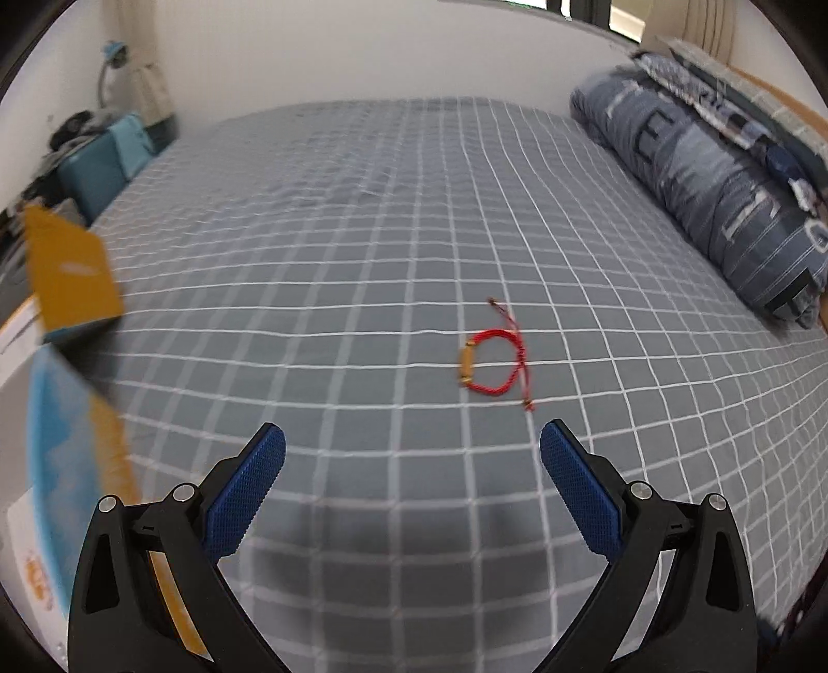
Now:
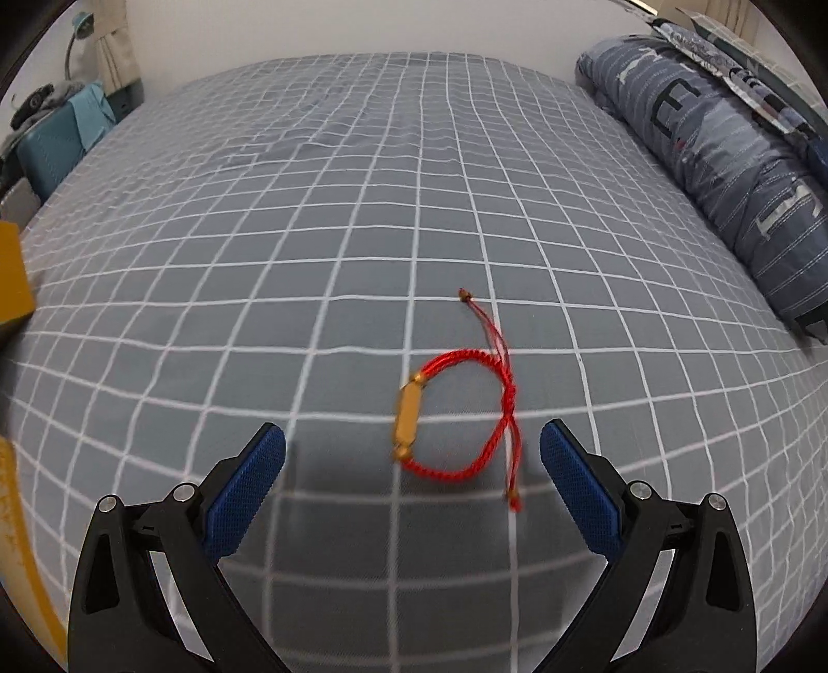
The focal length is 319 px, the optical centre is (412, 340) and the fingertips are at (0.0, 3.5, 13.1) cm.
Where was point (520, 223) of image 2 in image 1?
[525, 254]
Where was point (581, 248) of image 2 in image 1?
[568, 270]
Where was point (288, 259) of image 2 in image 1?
[374, 282]
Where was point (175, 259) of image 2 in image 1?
[280, 278]
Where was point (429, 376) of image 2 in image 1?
[477, 342]
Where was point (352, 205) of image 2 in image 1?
[411, 244]
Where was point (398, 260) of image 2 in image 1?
[449, 281]
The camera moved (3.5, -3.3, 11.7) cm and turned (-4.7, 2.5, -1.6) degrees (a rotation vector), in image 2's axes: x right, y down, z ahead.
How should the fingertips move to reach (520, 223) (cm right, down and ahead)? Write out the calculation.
Same point in image 1: (525, 254)
Lens distortion: small
With the camera's turn undone = (525, 254) rotated by (4.7, -2.5, 1.6) degrees = (515, 230)
Disparity in y = 230 − 223 = 7 px, too small to triangulate
Depth by eye ≈ 25.4 cm
Right of the camera ≈ 9.5 cm
Down from the camera ≈ -10.2 cm
Offset = (right, down, depth) − fingertips = (9.5, -10.2, 25.4) − (0.0, 3.5, 13.1) = (9.5, -13.7, 12.3) cm
Would closing now pinch that exact spot? no
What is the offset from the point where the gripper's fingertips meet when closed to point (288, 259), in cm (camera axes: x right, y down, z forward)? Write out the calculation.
Same point in image 1: (374, 282)
Lens distortion: too large to triangulate
Depth by eye ≈ 20.4 cm
Right of the camera ≈ -8.6 cm
Down from the camera ≈ -5.6 cm
Offset = (right, down, depth) − fingertips = (-8.6, -5.6, 20.4) − (0.0, 3.5, 13.1) = (-8.6, -9.1, 7.3) cm
Would closing now pinch that exact spot? no
